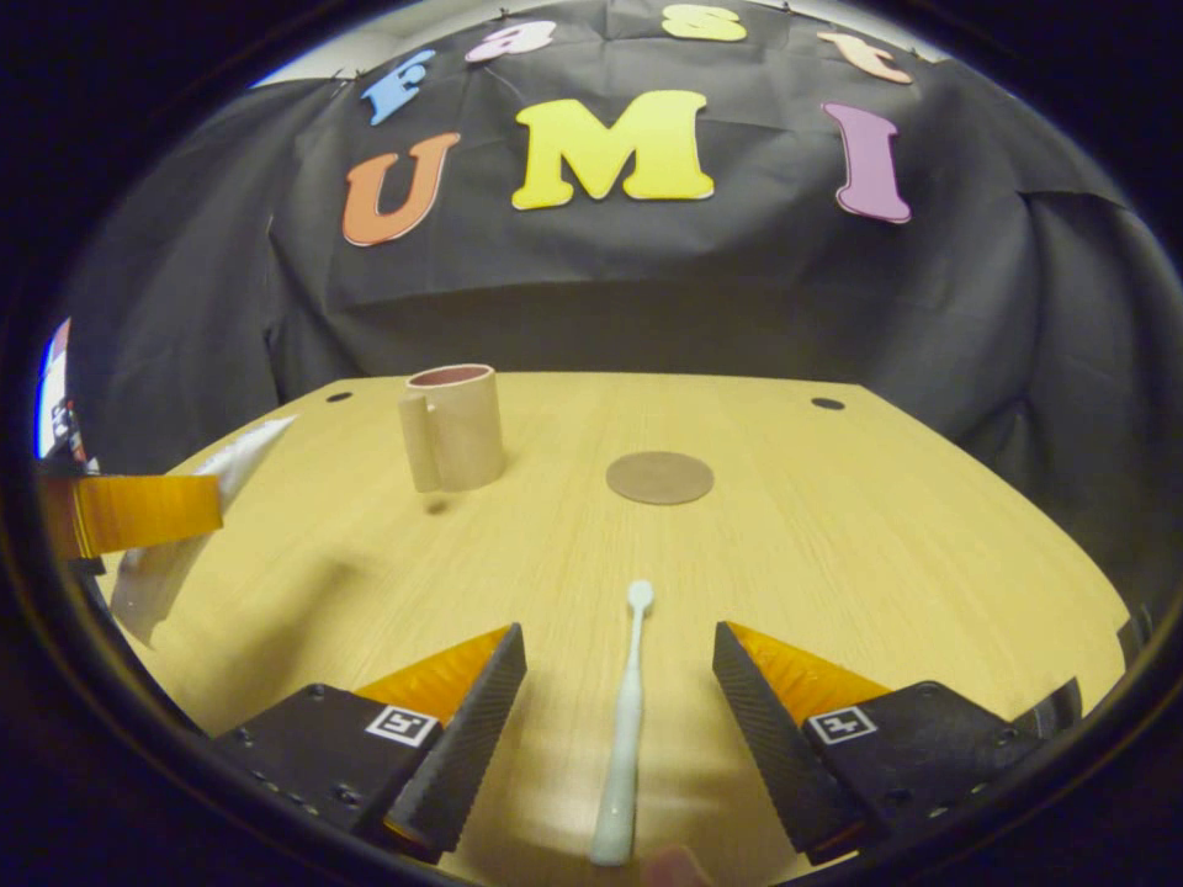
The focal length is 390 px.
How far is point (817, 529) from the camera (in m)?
0.244
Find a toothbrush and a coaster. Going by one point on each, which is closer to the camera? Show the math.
Toothbrush: at (627, 718), depth ~ 12.2 cm
Coaster: at (661, 478), depth ~ 31.6 cm
Comparison: 12.2 < 31.6
Closer: toothbrush
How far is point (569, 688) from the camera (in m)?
0.141
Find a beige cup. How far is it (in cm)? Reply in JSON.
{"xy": [452, 396], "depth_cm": 26.8}
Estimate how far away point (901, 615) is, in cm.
16.1
